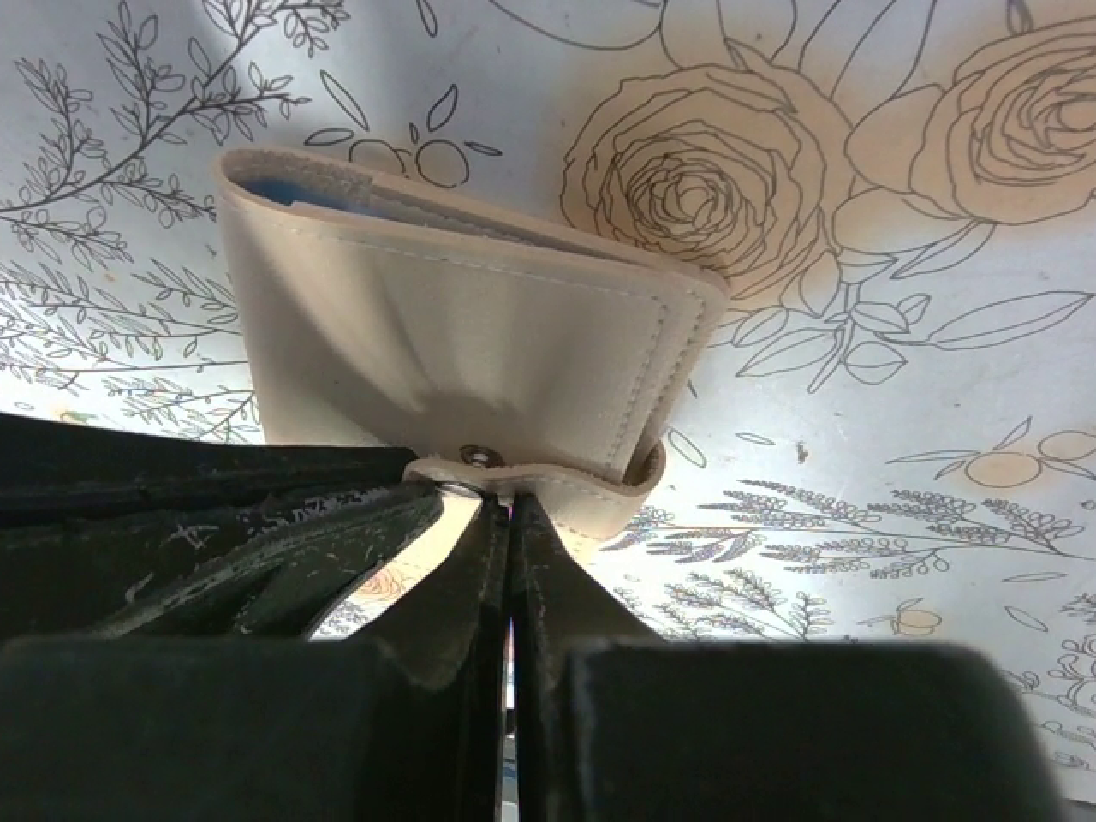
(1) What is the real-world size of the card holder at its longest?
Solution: approximately 7.5 centimetres
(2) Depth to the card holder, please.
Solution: approximately 11.7 centimetres
